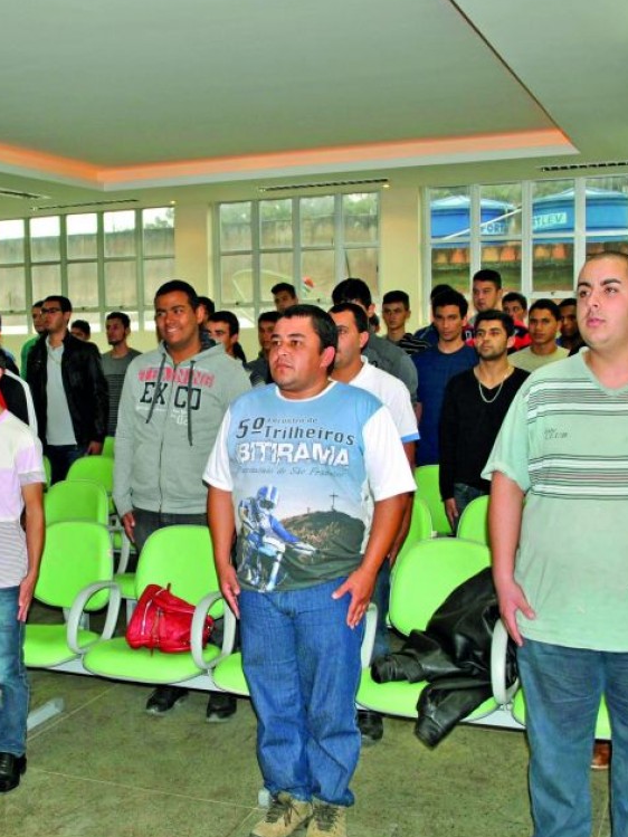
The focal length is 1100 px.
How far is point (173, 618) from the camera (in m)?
3.777
